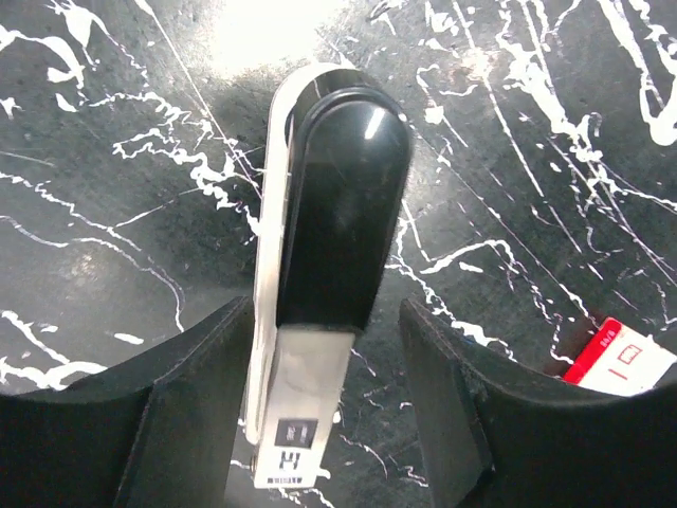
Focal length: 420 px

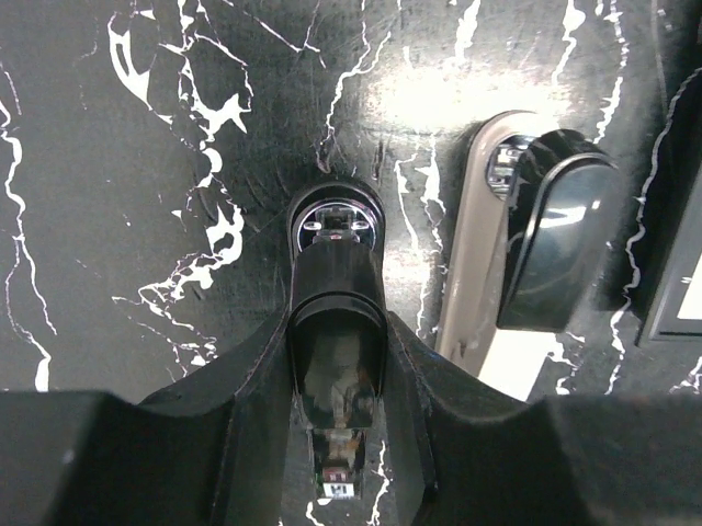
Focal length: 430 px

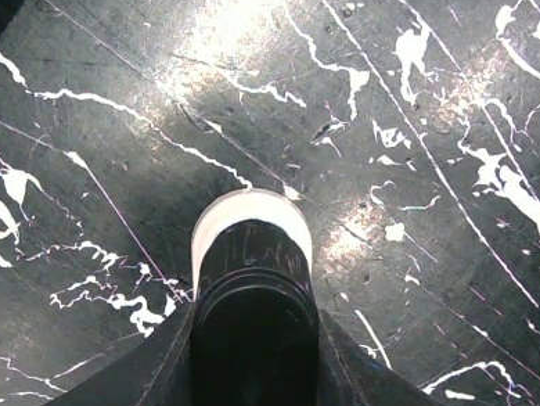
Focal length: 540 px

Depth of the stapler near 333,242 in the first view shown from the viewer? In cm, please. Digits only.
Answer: 9.8
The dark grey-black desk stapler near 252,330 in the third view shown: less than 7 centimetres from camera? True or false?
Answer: False
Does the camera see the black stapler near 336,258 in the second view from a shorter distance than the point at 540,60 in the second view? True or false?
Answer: True
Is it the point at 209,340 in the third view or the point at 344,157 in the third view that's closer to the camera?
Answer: point at 209,340 in the third view
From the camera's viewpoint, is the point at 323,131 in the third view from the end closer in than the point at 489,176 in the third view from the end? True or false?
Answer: True
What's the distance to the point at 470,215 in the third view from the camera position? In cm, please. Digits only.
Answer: 17.7
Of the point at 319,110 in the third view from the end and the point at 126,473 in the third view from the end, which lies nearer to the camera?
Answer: point at 126,473 in the third view from the end
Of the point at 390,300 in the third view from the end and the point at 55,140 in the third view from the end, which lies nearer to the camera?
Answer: point at 55,140 in the third view from the end
